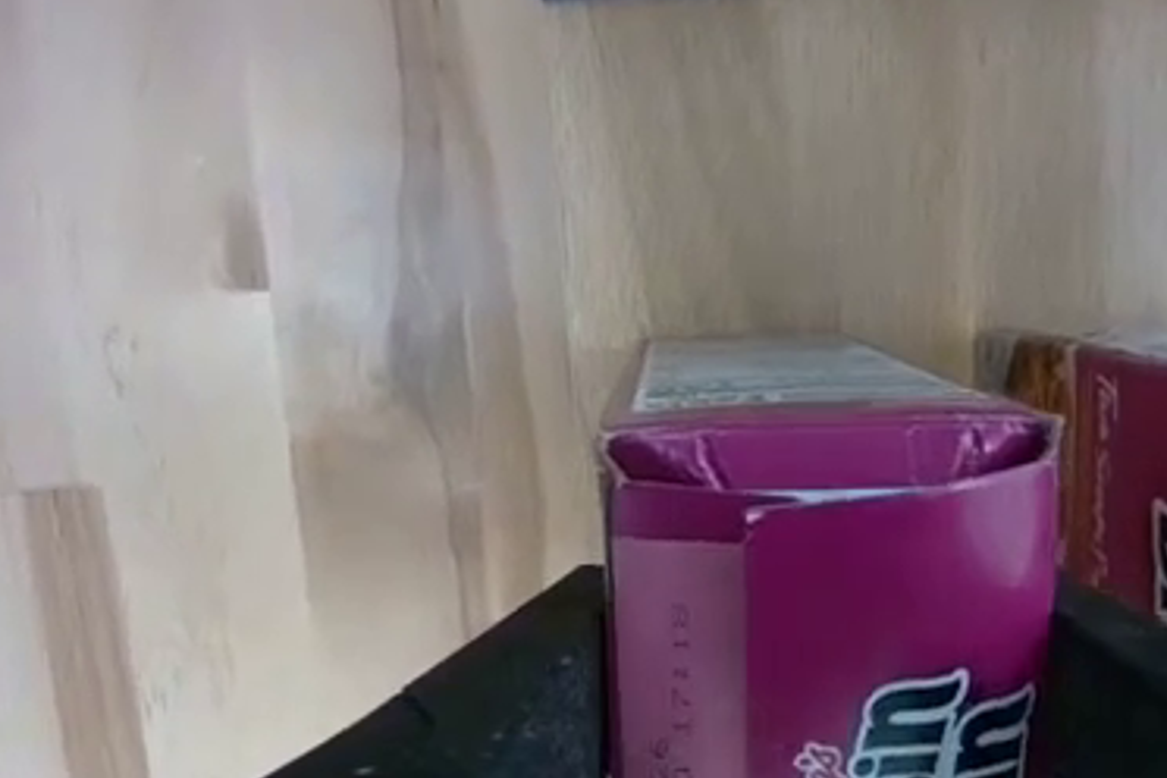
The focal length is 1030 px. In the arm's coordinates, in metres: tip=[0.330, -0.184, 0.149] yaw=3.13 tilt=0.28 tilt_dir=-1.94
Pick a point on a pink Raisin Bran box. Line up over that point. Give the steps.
Pink Raisin Bran box: pixel (823, 707)
Where the gripper would land: (838, 620)
Error right in the image ≈ -0.005 m
Error up in the image ≈ -0.003 m
Image right, in the arm's axes = (cos(yaw), sin(yaw)) = (cos(3.13), sin(3.13)) = (-1.000, 0.012)
Image up, in the arm's axes = (-sin(yaw), cos(yaw)) = (-0.012, -1.000)
Move = error right * image right + error up * image up = -0.005 * (-1.000, 0.012) + (-0.003) * (-0.012, -1.000) = (0.005, 0.003) m
Target = tip + move = (0.330, -0.184) + (0.005, 0.003) = (0.335, -0.181) m
Distance to move = sqrt(0.005^2 + 0.003^2) = 0.006 m
Lined up to begin with (within 0.02 m)? 0.006 < 0.02, so yes
